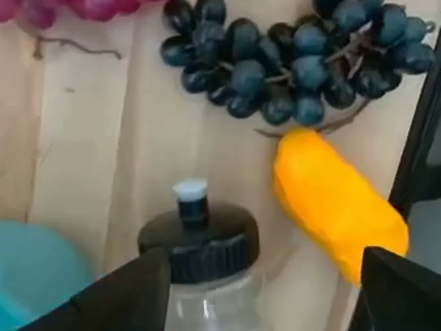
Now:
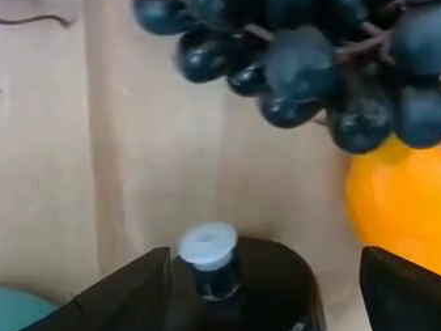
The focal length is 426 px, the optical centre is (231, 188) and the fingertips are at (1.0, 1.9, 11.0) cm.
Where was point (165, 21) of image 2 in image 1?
[179, 57]
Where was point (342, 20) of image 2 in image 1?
[269, 65]
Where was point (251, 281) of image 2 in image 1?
[213, 215]
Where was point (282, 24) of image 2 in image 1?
[240, 59]
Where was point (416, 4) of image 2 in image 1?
[303, 57]
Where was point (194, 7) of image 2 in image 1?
[198, 47]
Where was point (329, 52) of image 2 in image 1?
[262, 72]
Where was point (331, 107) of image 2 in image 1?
[263, 101]
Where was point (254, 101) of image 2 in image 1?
[222, 108]
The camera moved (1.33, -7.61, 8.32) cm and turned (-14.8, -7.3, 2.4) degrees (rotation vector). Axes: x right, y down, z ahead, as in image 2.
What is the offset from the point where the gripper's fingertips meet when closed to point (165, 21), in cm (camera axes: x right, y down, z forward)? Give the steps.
In image 1: (179, 57)
Lens distortion: small
With the camera's turn undone = (179, 57) rotated by (14.8, 7.3, -2.4) degrees = (222, -74)
Parallax in y = -74 - 21 = -95 px
Pixels from centre = -74 - 188 = -262 px
Depth = (focal length × move down - pixels from centre × move ahead) / parallax = (426 × (-7.61) - (-262) × 8.32) / (-95) = (-3241.86 - (-2179.84)) / (-95) = -1062.02 / (-95) = 11.2 cm
Right of the camera = (x - centre x) × depth / focal length = (165 - 231) × 11.2 / 426 = -1.7 cm
Down from the camera = (y - centre y) × depth / focal length = (21 - 188) × 11.2 / 426 = -4.4 cm
Offset = (right, down, depth) - fingertips = (-1.7, -4.4, 11.2) - (1.0, 1.9, 11.0) = (-2.7, -6.3, 0.2) cm
Would the fingertips close on that exact spot? no
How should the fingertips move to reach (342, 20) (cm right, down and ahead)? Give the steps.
In image 1: (269, 65)
Lens distortion: small
With the camera's turn undone = (269, 65) rotated by (14.8, 7.3, -2.4) degrees = (325, -74)
Parallax in y = -74 - 20 = -94 px
Pixels from centre = -74 - 188 = -262 px
Depth = (focal length × move down - pixels from centre × move ahead) / parallax = (426 × (-7.61) - (-262) × 8.32) / (-94) = (-3241.86 - (-2179.84)) / (-94) = -1062.02 / (-94) = 11.3 cm
Right of the camera = (x - centre x) × depth / focal length = (342 - 231) × 11.3 / 426 = 2.9 cm
Down from the camera = (y - centre y) × depth / focal length = (20 - 188) × 11.3 / 426 = -4.5 cm
Offset = (right, down, depth) - fingertips = (2.9, -4.5, 11.3) - (1.0, 1.9, 11.0) = (1.9, -6.4, 0.3) cm
Would the fingertips close on that exact spot? no
